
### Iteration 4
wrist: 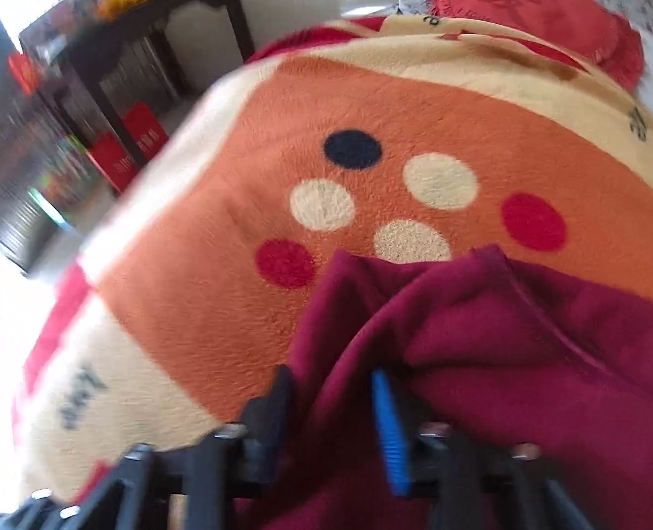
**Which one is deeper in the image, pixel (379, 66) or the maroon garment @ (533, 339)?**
pixel (379, 66)


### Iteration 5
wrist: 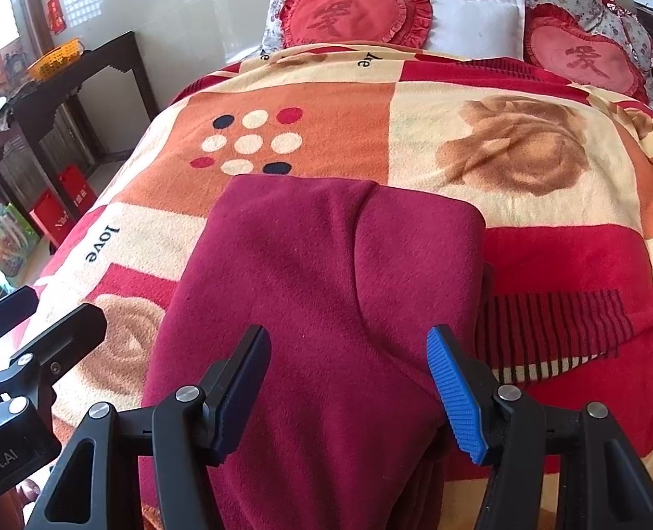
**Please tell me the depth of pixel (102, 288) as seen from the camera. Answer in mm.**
272

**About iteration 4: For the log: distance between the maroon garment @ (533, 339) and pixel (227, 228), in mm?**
160

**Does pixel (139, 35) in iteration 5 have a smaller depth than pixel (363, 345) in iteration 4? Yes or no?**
No

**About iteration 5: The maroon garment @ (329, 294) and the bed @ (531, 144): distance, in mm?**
264

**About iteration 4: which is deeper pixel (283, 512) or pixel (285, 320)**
pixel (285, 320)

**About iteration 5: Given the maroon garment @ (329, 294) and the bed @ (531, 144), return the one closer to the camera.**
maroon garment

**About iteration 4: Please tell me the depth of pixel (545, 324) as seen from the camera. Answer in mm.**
92

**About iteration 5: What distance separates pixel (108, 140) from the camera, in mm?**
1787

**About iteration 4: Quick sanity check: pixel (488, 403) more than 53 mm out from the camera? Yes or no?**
Yes

